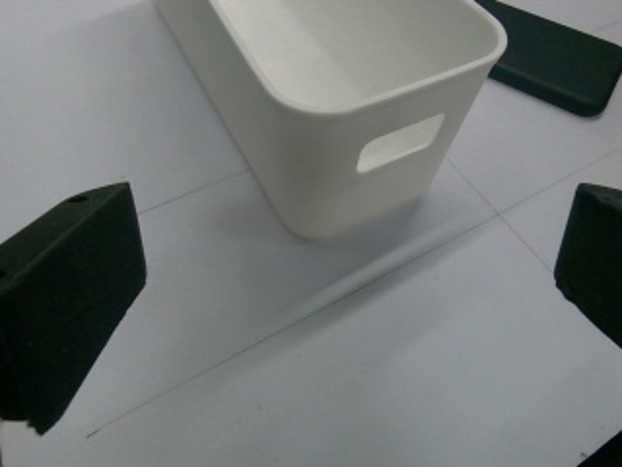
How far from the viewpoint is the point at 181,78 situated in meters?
0.282

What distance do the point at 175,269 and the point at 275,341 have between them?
0.062m

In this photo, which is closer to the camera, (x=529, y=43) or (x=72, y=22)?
(x=529, y=43)

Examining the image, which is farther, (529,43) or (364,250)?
(529,43)

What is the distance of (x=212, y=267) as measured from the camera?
8.27 inches

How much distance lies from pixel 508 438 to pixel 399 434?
0.045 meters

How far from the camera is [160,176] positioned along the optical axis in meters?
0.239

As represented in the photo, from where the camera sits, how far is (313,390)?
0.591 ft

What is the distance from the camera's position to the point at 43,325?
6.1cm

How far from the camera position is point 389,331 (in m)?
0.194

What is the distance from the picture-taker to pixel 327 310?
19.9cm

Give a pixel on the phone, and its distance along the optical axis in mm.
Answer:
(556,59), 284 mm

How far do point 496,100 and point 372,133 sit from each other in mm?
170

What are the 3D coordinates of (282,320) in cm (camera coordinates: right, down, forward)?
(-1.3, 4.0, 19.6)

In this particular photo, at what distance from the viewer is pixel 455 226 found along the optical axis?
8.84 inches

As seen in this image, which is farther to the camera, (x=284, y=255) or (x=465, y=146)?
(x=465, y=146)

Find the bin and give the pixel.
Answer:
(348, 96)

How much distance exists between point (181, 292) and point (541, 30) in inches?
12.02

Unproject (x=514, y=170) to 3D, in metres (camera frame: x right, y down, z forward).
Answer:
(0.121, -0.037, 0.246)
